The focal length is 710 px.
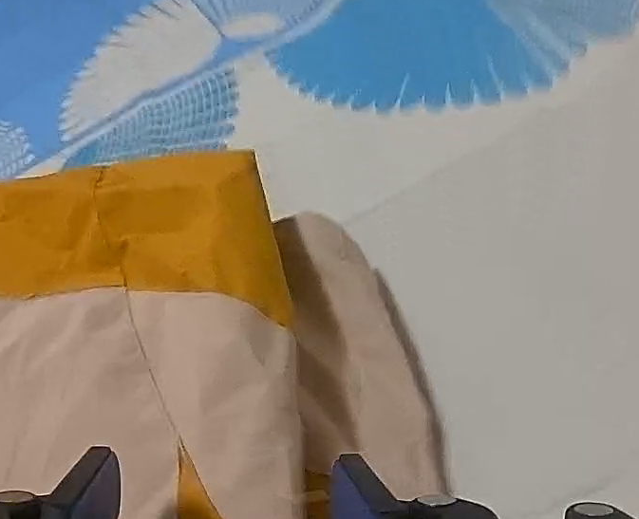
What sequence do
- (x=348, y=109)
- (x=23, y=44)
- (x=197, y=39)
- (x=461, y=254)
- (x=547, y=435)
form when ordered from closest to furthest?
(x=547, y=435) → (x=461, y=254) → (x=348, y=109) → (x=197, y=39) → (x=23, y=44)

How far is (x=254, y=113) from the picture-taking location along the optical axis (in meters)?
0.413

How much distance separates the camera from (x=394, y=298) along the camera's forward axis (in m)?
0.291

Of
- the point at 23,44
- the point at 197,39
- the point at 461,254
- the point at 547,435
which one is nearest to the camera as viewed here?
the point at 547,435

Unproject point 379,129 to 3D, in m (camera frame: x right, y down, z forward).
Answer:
(0.032, -0.067, 0.365)

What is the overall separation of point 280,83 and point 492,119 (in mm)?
141

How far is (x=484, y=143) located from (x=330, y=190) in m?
0.079

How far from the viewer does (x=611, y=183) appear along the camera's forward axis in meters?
0.293

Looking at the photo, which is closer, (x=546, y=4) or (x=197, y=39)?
(x=546, y=4)

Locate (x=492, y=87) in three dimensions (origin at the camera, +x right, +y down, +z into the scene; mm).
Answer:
(92, -90, 359)

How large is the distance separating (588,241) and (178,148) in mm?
244

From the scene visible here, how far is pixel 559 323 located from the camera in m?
0.259

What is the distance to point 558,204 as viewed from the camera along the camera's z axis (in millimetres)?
296

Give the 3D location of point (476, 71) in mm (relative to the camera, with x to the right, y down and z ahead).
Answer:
(87, -102, 372)

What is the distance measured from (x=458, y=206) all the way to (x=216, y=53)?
0.794 ft

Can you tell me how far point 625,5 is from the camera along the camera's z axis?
1.224ft

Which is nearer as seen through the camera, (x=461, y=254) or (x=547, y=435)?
(x=547, y=435)

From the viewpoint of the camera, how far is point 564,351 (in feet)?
0.819

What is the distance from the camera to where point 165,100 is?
1.506 feet

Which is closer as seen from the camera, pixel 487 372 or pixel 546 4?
pixel 487 372

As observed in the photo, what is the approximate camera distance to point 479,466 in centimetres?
23.2

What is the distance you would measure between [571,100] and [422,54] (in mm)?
98

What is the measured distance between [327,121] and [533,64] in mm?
118
